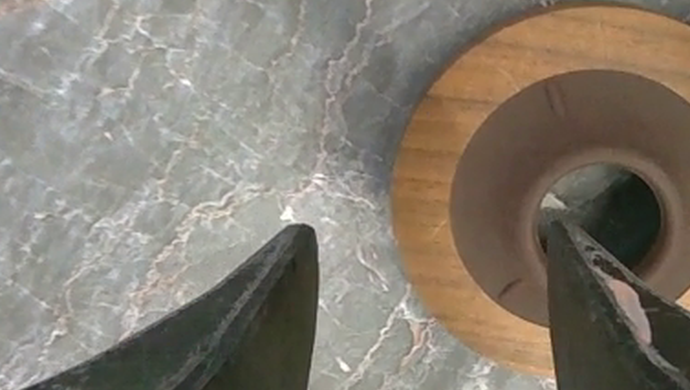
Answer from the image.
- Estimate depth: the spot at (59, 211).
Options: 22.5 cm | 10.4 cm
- 22.5 cm
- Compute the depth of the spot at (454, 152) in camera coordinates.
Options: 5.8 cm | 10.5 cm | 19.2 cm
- 19.2 cm
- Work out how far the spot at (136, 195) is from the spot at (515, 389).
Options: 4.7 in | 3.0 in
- 4.7 in
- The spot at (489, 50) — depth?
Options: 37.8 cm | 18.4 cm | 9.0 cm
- 18.4 cm
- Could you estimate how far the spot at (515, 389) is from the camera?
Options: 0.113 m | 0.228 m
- 0.228 m
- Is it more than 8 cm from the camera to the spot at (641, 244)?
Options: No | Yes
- Yes
